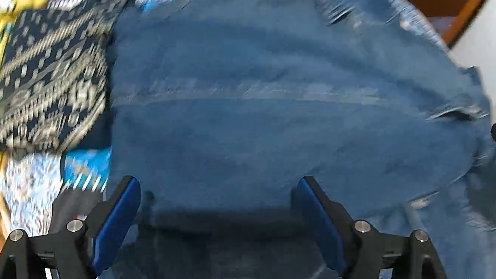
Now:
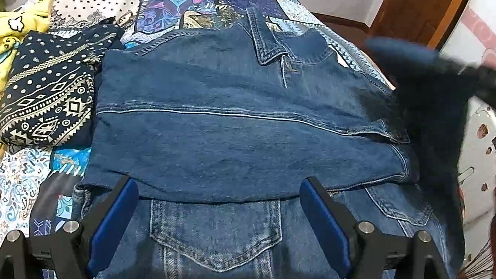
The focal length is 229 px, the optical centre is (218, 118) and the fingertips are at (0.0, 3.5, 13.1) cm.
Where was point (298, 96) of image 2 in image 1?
[377, 67]
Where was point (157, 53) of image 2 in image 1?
[190, 11]
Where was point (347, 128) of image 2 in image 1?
[431, 109]
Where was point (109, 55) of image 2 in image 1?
[123, 20]
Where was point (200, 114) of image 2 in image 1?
[264, 98]
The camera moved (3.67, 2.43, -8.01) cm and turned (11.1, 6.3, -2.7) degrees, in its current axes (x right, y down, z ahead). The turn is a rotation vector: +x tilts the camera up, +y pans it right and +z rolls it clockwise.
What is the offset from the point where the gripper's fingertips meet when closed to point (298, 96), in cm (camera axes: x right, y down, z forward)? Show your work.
Match in image 1: (377, 67)
Lens distortion: too large to triangulate
Estimated depth: about 30.5 cm
Right of the camera: about 11.2 cm
Down from the camera: about -3.2 cm
From the fingertips = (right, down, depth) - fingertips = (11.2, -3.2, 30.5) - (0.0, 3.5, 13.1) = (11.2, -6.7, 17.4) cm
Would the fingertips close on that exact spot? no
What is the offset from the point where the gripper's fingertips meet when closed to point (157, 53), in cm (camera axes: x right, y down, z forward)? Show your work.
Match in image 1: (190, 11)
Lens distortion: too large to triangulate
Estimated depth: about 30.5 cm
Right of the camera: about -8.5 cm
Down from the camera: about -9.2 cm
From the fingertips = (right, down, depth) - fingertips = (-8.5, -9.2, 30.5) - (0.0, 3.5, 13.1) = (-8.5, -12.7, 17.4) cm
Would the fingertips close on that exact spot? no
